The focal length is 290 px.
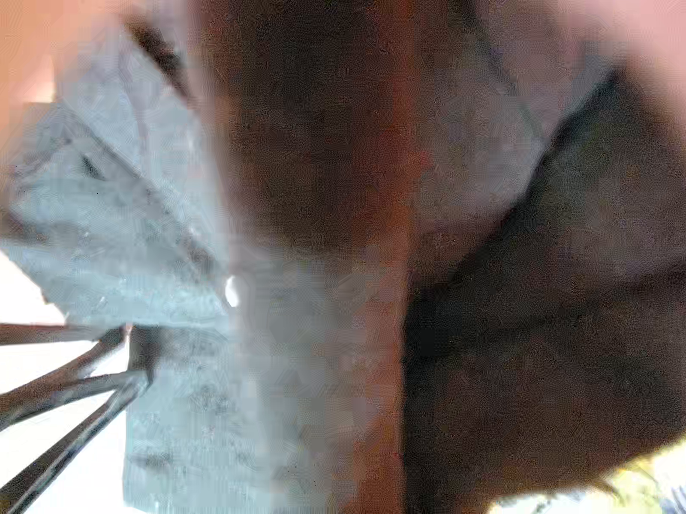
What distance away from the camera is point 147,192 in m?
0.12

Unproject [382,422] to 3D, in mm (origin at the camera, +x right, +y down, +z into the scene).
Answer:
(12, 46, 85)

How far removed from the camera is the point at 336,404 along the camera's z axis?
0.09m

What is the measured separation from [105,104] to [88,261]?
0.06m

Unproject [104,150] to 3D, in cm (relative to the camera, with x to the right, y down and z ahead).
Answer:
(-9.1, -3.8, 11.5)

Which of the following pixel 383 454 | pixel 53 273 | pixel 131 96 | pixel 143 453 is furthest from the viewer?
pixel 143 453

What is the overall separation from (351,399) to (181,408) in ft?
0.36

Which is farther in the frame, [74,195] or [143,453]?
[143,453]

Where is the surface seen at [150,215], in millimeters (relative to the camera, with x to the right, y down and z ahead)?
(-75, -15, 118)

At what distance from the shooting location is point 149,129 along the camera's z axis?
10.7 cm

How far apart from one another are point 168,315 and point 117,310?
2.3cm

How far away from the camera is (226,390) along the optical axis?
14.2cm

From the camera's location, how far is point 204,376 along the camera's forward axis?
14.5 centimetres

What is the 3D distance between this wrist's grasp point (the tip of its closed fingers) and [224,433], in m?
0.09

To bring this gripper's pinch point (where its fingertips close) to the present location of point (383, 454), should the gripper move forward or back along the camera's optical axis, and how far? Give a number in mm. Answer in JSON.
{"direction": "back", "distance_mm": 26}

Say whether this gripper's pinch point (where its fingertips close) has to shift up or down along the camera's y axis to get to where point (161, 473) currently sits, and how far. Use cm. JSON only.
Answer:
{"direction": "down", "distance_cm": 5.9}

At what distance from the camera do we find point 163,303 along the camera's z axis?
133 millimetres

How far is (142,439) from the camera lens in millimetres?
159

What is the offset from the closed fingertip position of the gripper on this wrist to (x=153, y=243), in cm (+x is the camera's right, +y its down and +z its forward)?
(-8.3, -5.5, 2.6)

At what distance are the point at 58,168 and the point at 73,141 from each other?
1.3 cm

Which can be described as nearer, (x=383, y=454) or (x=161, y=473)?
(x=383, y=454)

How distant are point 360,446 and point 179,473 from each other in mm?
130

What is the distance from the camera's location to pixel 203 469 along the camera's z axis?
0.15m

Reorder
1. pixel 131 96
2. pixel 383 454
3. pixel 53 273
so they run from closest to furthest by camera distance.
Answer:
pixel 383 454 → pixel 131 96 → pixel 53 273

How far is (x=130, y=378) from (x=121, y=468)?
0.196 feet

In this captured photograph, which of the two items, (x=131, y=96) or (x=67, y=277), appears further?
(x=67, y=277)

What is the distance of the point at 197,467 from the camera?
0.511 ft
